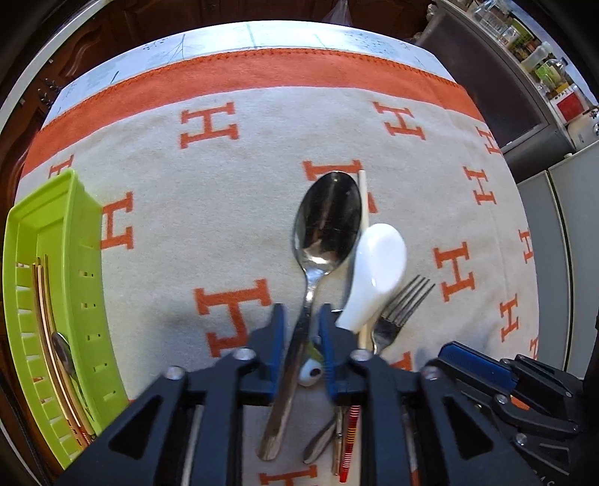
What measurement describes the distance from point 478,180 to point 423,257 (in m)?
0.135

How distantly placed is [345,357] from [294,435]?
0.101 metres

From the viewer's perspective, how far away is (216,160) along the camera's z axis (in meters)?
0.146

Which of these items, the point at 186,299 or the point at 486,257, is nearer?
the point at 186,299

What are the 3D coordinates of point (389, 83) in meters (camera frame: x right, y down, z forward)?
(0.102, -0.190, 0.189)

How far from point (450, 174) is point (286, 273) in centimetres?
18.2

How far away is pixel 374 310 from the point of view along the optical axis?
0.130 metres

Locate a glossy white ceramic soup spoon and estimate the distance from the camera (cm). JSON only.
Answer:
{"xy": [378, 269], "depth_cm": 13.3}

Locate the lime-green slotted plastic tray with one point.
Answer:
[86, 262]

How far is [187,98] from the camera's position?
0.498ft

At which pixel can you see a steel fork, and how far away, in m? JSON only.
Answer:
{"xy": [397, 310], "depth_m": 0.146}

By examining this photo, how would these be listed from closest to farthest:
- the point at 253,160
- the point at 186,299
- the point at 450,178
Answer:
the point at 186,299
the point at 253,160
the point at 450,178

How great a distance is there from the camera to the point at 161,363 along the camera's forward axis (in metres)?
0.120

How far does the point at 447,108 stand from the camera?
201 millimetres

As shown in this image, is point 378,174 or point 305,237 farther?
point 378,174

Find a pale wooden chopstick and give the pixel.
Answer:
[363,202]

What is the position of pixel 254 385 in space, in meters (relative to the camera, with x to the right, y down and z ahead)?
(-0.015, 0.046, 0.070)

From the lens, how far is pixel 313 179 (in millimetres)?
154

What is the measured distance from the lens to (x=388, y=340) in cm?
14.2

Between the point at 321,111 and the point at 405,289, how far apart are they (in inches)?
6.14

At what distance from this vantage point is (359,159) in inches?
6.39

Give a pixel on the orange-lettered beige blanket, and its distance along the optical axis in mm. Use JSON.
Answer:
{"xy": [187, 209], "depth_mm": 138}

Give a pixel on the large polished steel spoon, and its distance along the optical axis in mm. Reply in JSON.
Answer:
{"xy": [326, 221], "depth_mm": 130}
